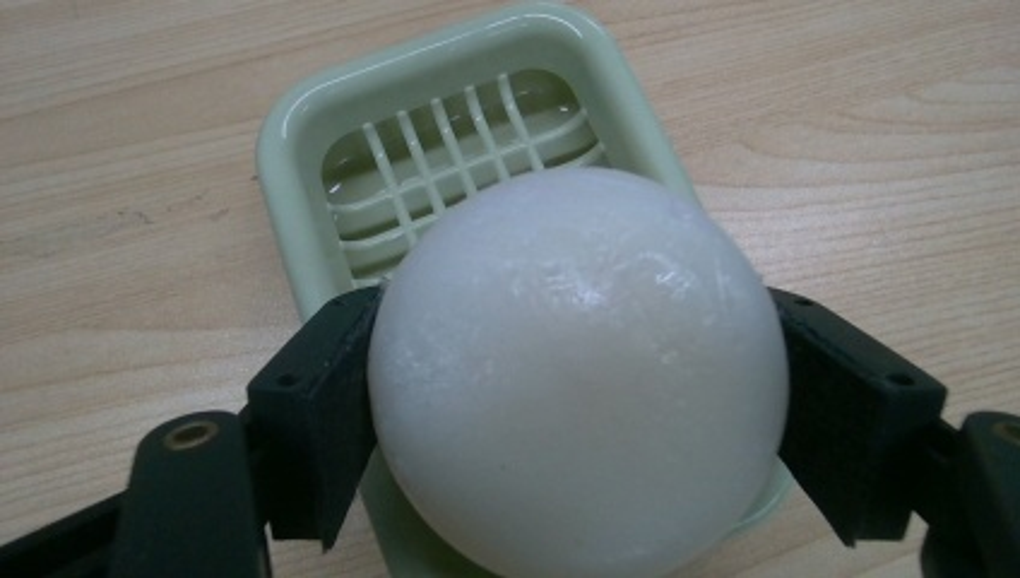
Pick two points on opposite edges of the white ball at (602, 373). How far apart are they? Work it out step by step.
Real size ≈ 6.1 cm
Edges: (369, 373), (785, 373)
Size in the image = 785 − 369 = 416 px
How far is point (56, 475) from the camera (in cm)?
12.9
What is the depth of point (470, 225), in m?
0.076
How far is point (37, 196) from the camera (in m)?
0.143
